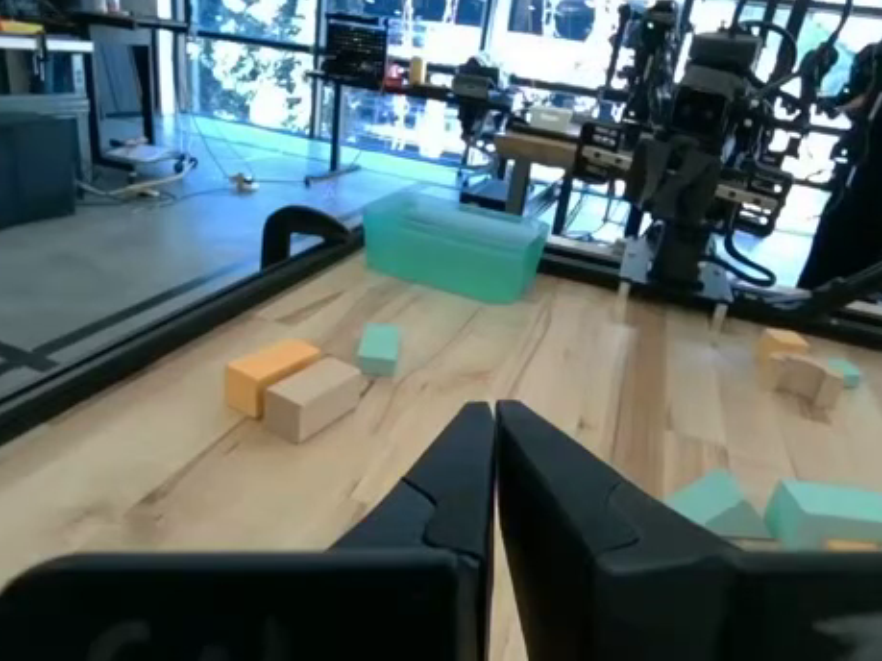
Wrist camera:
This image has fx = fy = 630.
the light blue block at (379, 341) fingertip range = 39 centimeters
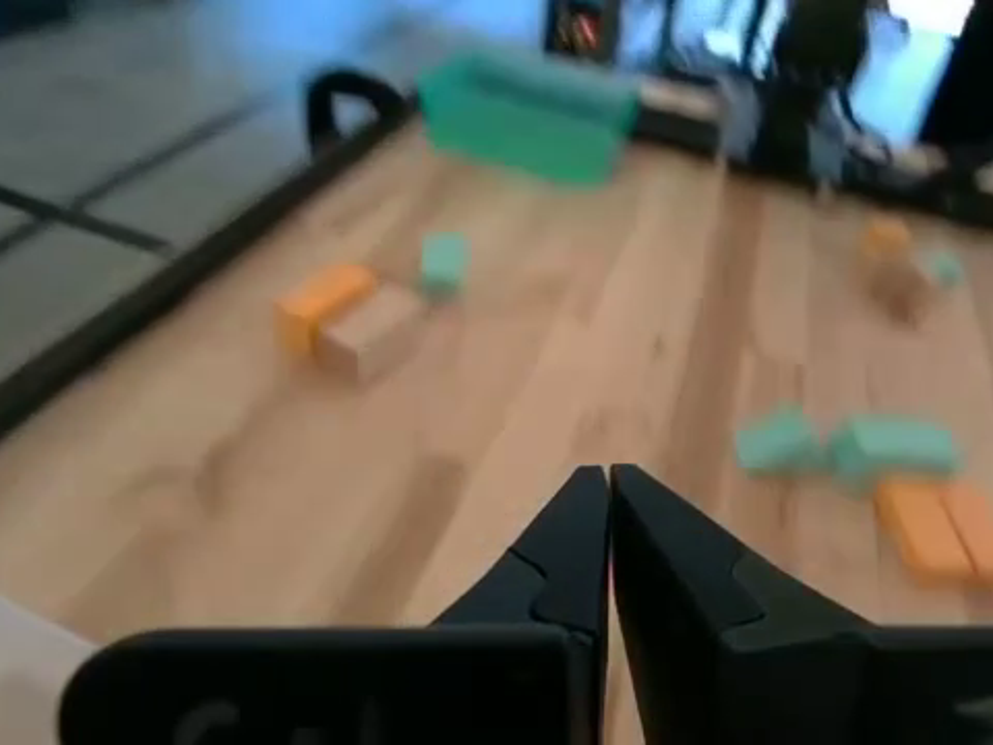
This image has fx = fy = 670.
the light blue block at (778, 445) fingertip range = 30 centimeters
